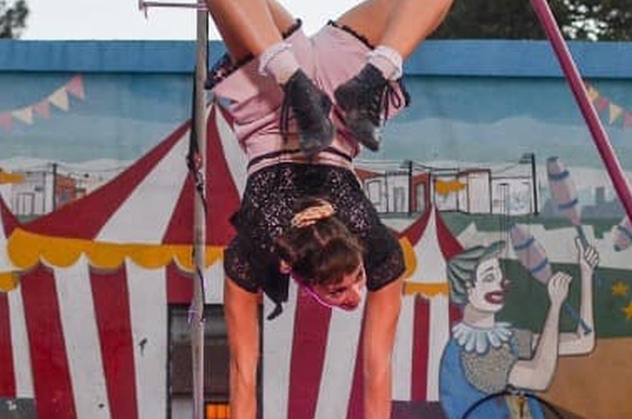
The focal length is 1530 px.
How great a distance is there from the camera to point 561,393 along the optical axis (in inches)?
422

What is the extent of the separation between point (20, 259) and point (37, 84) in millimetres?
1247

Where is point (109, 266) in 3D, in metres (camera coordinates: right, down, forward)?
(-1.44, 0.40, 10.68)

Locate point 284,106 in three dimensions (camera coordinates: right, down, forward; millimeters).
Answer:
(-107, -351, 5204)

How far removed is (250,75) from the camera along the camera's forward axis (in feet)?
17.6

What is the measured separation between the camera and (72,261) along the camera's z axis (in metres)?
10.7

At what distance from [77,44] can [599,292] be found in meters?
4.08

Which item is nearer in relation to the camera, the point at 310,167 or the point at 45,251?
the point at 310,167

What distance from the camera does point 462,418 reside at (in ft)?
34.9

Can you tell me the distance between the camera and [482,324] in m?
10.7

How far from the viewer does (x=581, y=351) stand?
10755 millimetres

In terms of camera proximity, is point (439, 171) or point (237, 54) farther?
point (439, 171)

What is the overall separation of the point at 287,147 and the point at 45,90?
5.83 meters

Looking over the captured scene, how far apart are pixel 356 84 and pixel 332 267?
0.65m

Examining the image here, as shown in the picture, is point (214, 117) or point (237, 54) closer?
point (237, 54)

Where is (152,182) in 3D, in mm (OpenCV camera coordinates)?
(-1144, -186, 10717)

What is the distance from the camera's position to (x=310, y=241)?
5.00 meters

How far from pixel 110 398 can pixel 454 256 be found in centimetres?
260

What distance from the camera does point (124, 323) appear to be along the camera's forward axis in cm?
1061

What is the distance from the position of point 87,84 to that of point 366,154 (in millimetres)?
2030

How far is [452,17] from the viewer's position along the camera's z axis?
3673cm
